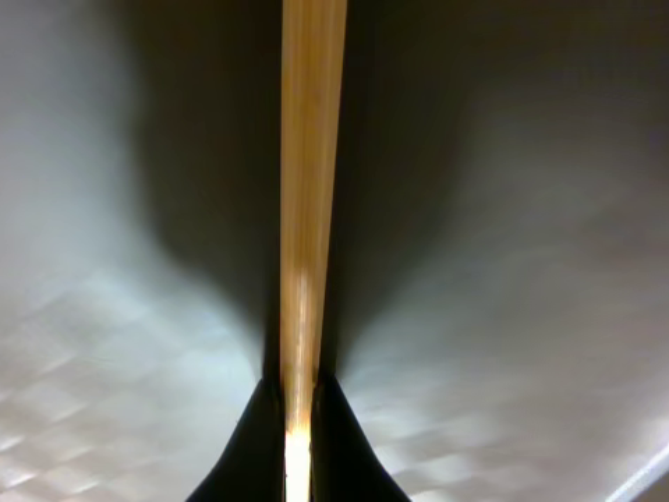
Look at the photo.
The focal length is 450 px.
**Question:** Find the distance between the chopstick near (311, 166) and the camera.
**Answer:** Looks like 2.7 inches.

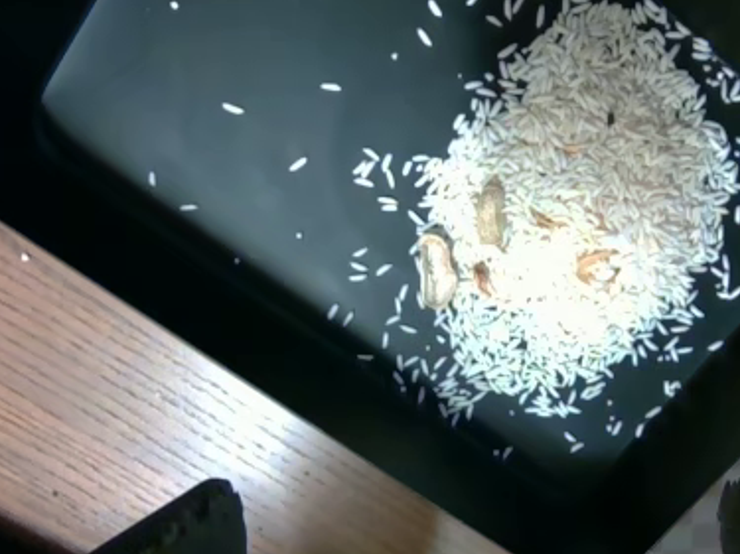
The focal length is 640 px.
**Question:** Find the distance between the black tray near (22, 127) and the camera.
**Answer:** Looks like 9.3 inches.

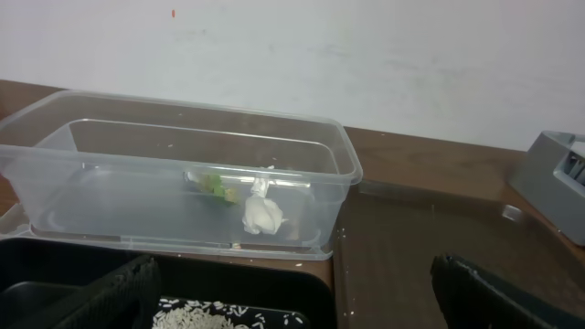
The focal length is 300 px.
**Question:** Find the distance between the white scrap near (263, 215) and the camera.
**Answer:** Looks like 11.3 inches.

